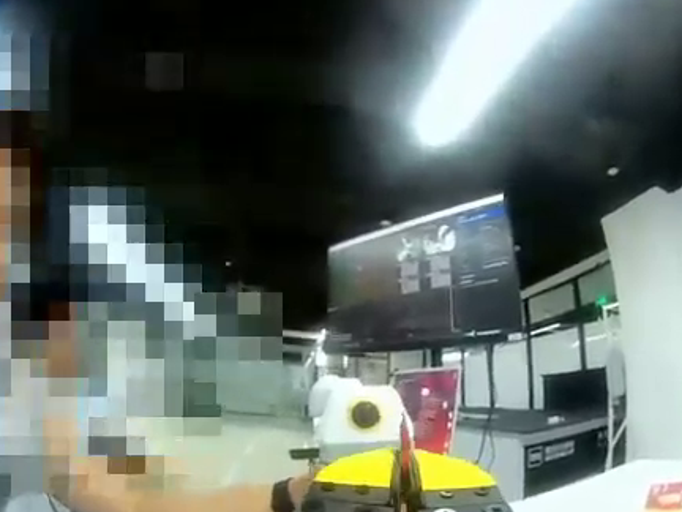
what depth is the spot at (491, 166) at

2.3 meters

If you stretched a string from the spot at (491, 166) straight to the spot at (570, 299), how long would it be?

2.5 meters

How far is the spot at (452, 291) away from the spot at (581, 364)?

3.7 meters

